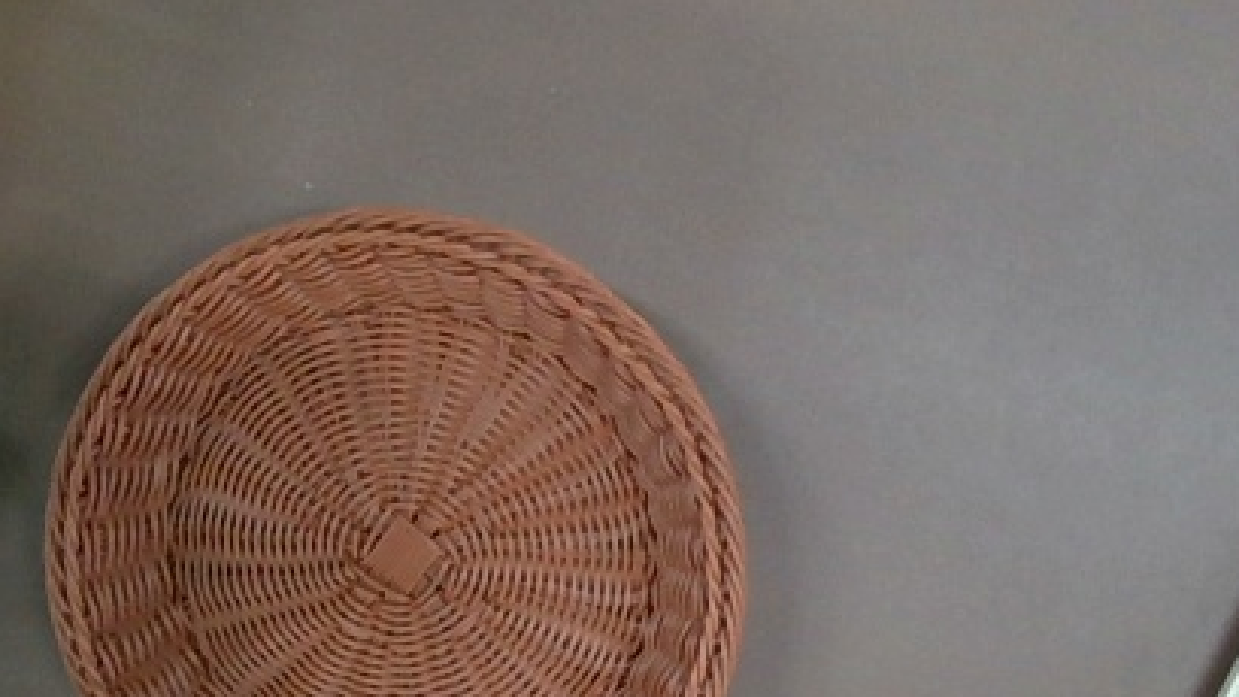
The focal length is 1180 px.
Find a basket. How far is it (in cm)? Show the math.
Location: (401, 550)
Opposite edges: (49, 560), (743, 560)
Size in the image = 743 − 49 = 694 px
Physical size ≈ 29.1 cm
Depth = focal length × physical size / size in the image = 1180 × 29.1 / 694 = 49.5 cm
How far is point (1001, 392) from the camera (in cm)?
50.7
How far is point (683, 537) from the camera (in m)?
0.488
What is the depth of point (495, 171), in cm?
51.3
